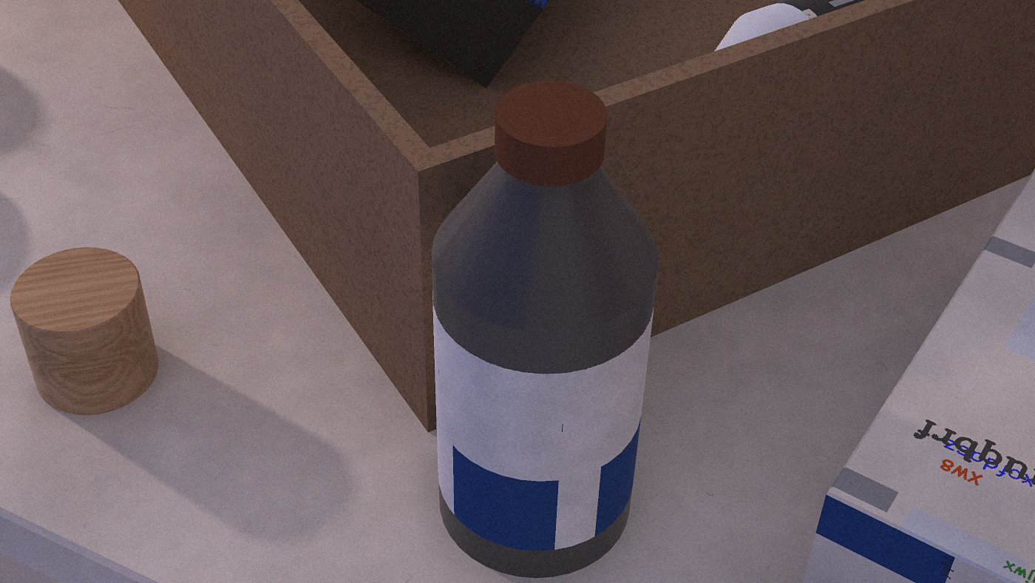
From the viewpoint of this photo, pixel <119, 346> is 49cm away.
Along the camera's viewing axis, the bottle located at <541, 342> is 38cm out.
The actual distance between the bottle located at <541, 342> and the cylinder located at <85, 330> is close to 18cm.
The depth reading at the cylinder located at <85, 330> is 48cm.
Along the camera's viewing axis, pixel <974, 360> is 43cm out.
